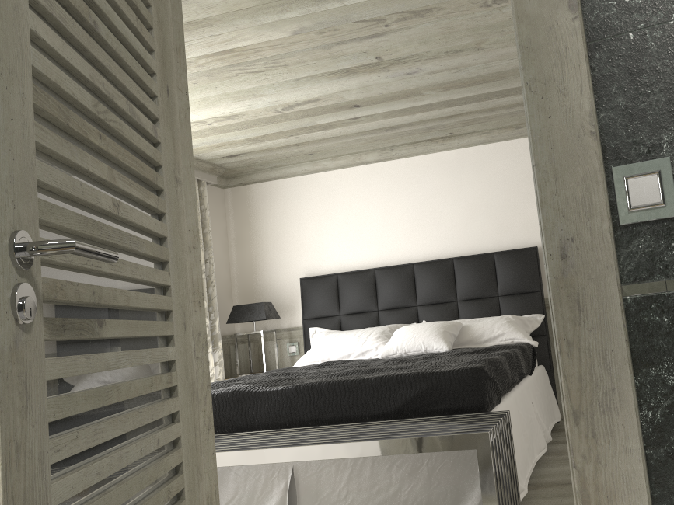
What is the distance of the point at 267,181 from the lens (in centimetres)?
734

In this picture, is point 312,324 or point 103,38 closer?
point 103,38

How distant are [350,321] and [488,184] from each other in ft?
6.21

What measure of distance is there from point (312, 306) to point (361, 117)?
2.10 metres

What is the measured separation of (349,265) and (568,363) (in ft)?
18.1

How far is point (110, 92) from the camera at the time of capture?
160 centimetres

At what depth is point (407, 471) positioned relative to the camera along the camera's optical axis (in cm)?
354

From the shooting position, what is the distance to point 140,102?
1.82m

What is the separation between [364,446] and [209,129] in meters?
3.50

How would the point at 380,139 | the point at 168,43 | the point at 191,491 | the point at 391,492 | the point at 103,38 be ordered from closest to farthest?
1. the point at 103,38
2. the point at 191,491
3. the point at 168,43
4. the point at 391,492
5. the point at 380,139

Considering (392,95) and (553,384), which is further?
(553,384)

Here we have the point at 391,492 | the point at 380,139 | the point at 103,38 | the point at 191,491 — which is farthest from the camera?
the point at 380,139

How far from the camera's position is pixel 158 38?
204cm

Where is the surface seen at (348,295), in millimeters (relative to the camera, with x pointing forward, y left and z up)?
(6752, -120, -423)

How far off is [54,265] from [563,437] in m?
4.82

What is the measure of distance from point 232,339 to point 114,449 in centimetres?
586

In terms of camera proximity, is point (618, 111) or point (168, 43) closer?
point (618, 111)

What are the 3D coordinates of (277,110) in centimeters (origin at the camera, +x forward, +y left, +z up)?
(539, 45, 110)

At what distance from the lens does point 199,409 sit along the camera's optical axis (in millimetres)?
2075

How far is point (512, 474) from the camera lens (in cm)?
322

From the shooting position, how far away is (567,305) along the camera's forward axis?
4.72 ft

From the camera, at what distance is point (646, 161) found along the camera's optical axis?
1368 mm

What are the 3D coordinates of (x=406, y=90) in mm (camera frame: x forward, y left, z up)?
(5095, -521, 1223)
